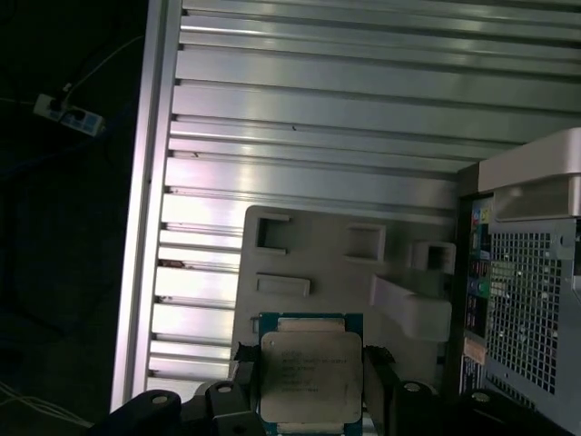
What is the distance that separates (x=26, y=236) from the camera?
119.5 cm

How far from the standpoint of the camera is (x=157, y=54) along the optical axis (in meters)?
0.395

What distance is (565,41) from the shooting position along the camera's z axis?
1.294ft

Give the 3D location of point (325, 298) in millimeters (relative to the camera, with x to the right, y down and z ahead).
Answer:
(38, 79, 380)

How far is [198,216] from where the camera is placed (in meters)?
0.389

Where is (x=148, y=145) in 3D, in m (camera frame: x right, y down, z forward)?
(-0.154, -0.085, 0.393)

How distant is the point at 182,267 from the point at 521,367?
323mm

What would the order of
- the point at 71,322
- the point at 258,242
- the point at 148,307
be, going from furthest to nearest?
the point at 71,322 > the point at 148,307 > the point at 258,242

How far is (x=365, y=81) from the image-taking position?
15.49 inches

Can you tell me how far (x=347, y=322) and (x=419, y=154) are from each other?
28.4 cm

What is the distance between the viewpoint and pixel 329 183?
390 millimetres

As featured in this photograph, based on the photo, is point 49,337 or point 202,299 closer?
point 202,299

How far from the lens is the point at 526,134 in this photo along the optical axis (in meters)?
0.389

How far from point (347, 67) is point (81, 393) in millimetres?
1335

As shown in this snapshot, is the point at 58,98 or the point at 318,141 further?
the point at 58,98

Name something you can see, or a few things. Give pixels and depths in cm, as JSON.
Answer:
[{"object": "grey tray", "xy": [336, 263], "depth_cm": 38.0}, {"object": "computer case", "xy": [531, 273], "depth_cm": 27.3}]

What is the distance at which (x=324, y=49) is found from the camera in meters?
0.395

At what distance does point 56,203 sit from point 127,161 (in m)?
0.276
